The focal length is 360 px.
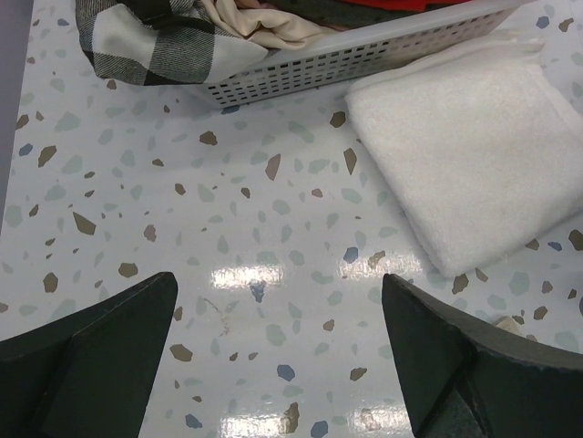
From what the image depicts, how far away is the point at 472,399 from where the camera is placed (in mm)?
75

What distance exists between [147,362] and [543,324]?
0.310 m

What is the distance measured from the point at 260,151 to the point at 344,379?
22.0 cm

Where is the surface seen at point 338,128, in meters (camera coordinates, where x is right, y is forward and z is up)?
(0.040, 0.349, 0.092)

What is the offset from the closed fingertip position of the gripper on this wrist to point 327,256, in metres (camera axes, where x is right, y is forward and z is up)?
(0.035, 0.170, -0.007)

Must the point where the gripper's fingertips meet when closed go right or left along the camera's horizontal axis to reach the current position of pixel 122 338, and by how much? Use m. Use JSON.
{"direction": "left", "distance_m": 0.042}

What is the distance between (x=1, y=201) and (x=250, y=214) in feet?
0.849

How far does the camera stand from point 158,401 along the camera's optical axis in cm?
29.8

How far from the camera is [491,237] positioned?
28.4 centimetres

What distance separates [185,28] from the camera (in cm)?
21.5

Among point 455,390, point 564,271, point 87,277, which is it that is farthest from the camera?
point 87,277

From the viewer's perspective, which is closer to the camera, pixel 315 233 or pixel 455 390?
pixel 455 390

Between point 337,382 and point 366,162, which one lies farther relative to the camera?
point 366,162

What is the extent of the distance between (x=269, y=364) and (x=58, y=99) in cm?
35.6

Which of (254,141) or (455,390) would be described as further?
(254,141)

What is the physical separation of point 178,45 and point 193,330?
8.87 inches

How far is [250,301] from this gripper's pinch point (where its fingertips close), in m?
0.175

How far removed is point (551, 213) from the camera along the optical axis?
283 millimetres

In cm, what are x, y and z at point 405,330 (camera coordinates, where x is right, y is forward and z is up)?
(3.6, 11.7, -3.6)

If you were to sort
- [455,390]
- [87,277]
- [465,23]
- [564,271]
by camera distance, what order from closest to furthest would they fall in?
[455,390] < [465,23] < [564,271] < [87,277]

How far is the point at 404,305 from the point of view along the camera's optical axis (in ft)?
0.391

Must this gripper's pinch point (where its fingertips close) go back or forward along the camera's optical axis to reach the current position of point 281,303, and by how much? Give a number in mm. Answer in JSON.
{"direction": "forward", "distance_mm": 163}

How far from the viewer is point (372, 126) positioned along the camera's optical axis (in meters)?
0.308

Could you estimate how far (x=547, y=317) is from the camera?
0.293 metres

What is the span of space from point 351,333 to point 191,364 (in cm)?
13.9

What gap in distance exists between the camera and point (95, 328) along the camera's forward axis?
8.7 cm

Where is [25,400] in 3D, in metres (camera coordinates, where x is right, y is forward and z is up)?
(-0.050, 0.065, -0.033)
